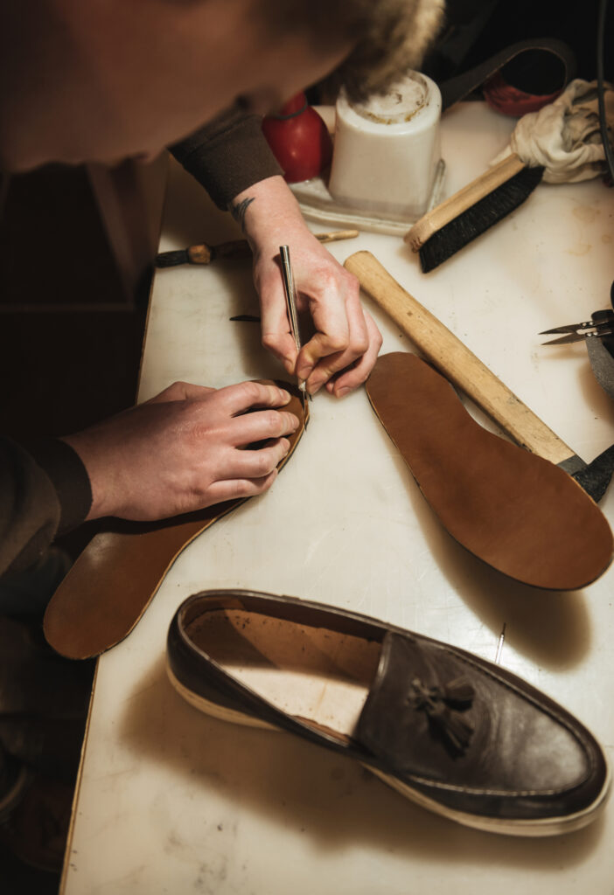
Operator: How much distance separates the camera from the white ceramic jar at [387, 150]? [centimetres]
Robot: Around 62.1 cm.
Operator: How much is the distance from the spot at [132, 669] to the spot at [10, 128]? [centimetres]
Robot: Around 32.6 cm.
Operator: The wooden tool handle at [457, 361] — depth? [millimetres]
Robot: Around 587 mm.
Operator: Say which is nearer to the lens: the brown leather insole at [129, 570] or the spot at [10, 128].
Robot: The spot at [10, 128].
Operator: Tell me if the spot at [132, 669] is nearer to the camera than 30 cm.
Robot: No.
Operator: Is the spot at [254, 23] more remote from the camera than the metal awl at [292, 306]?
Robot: No.
